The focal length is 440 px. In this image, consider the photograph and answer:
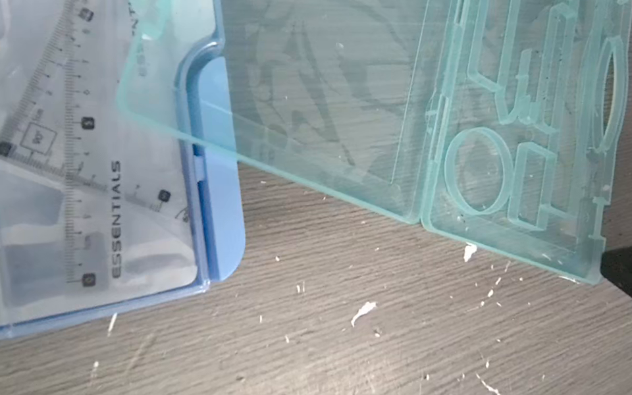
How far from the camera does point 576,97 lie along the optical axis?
0.990ft

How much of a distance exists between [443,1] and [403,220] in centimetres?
12.4

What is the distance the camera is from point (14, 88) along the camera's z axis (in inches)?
5.78

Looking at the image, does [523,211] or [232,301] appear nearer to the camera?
[232,301]

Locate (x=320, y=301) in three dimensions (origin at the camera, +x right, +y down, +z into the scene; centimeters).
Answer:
(0.3, 4.7, 21.4)

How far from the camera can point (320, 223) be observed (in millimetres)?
216

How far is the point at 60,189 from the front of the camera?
150 mm

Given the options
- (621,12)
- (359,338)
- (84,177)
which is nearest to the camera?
(84,177)

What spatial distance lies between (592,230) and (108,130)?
305mm

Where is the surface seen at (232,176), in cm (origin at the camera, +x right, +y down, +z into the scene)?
(-3.3, -0.8, 17.9)

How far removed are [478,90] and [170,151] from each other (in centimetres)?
18.7

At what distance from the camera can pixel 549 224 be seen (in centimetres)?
28.3

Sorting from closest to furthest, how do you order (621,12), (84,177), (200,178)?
(84,177) < (200,178) < (621,12)

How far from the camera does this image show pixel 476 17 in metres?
0.265

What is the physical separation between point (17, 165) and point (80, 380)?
79mm

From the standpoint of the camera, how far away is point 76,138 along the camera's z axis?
153 mm

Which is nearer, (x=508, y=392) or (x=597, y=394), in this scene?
(x=508, y=392)

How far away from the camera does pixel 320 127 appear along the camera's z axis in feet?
0.717

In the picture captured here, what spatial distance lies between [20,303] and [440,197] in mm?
196

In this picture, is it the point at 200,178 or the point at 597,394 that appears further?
the point at 597,394

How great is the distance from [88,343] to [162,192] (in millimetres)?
63

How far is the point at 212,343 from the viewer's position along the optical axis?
19.2 centimetres

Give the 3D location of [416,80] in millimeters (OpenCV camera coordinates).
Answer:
(57, -61, 244)
